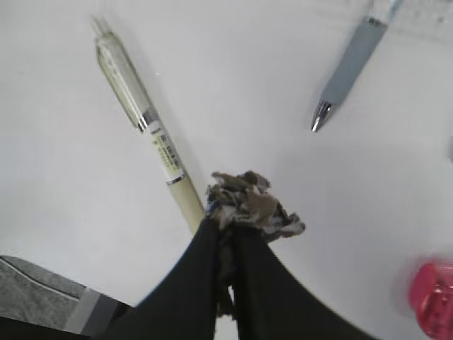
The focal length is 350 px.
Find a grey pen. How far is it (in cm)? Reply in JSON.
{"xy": [370, 31], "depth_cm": 15.6}
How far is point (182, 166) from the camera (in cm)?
20.5
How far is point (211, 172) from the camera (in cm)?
20.4
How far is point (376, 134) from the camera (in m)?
0.180
